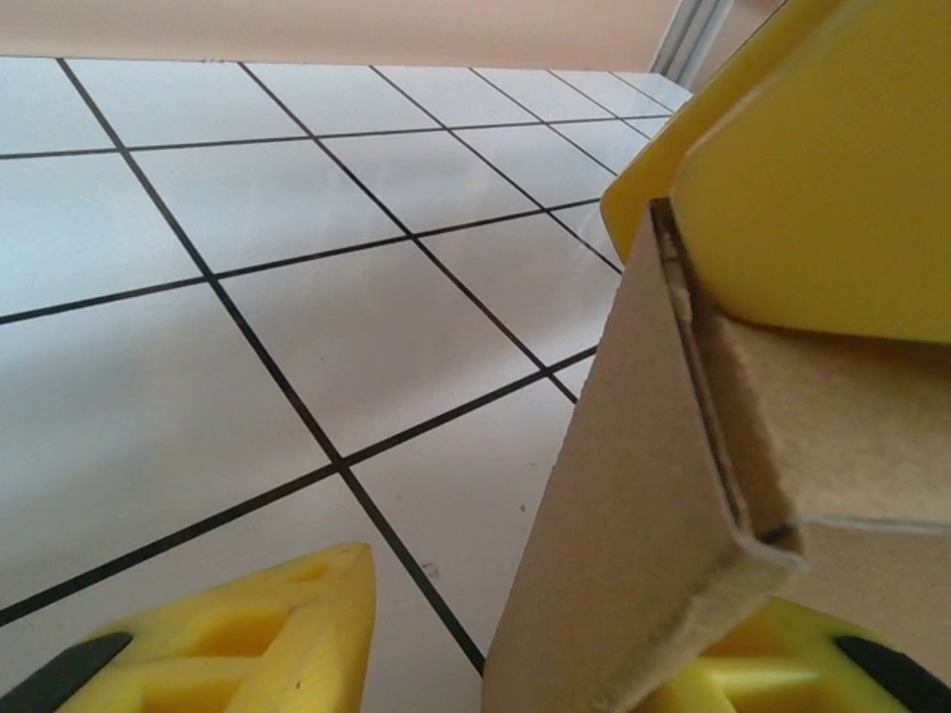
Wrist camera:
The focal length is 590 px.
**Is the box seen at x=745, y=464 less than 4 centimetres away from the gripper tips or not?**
No.

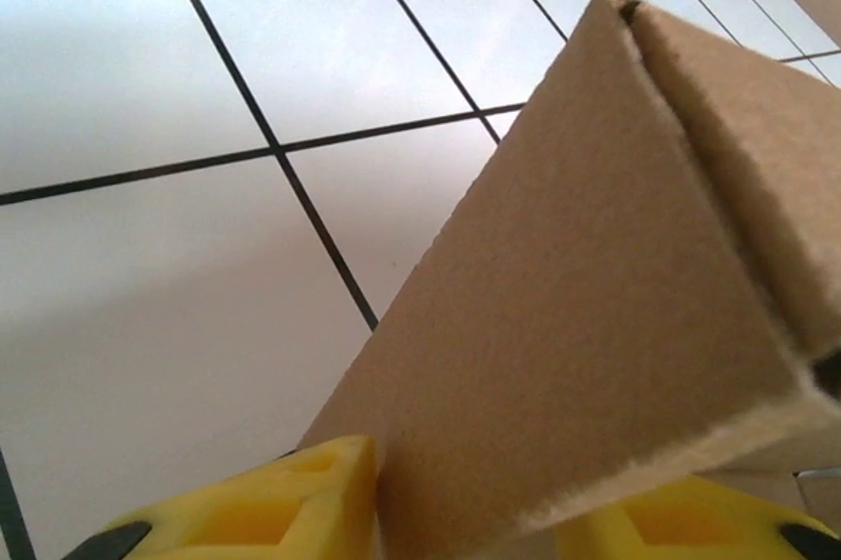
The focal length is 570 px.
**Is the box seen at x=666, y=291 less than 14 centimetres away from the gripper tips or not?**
Yes.

